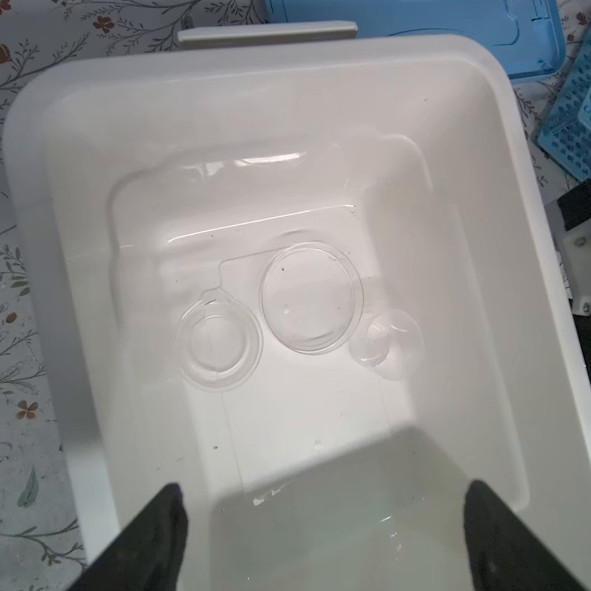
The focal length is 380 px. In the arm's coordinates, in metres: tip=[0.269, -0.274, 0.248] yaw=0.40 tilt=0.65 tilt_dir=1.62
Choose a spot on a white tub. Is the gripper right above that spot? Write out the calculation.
White tub: at (77, 302)
Where the gripper would land: (248, 394)
Error right in the image ≈ -0.079 m
Error up in the image ≈ 0.053 m
Image right, in the arm's axes = (cos(yaw), sin(yaw)) = (cos(0.40), sin(0.40)) = (0.921, 0.389)
Image up, in the arm's axes = (-sin(yaw), cos(yaw)) = (-0.389, 0.921)
Move = error right × image right + error up × image up = -0.079 × (0.921, 0.389) + 0.053 × (-0.389, 0.921) = (-0.093, 0.018) m
Target = tip + move = (0.269, -0.274) + (-0.093, 0.018) = (0.176, -0.256) m
Distance to move = √((-0.093)² + 0.018²) = 0.095 m
Lined up (within 0.02 m)? 0.095 ≥ 0.02, so no
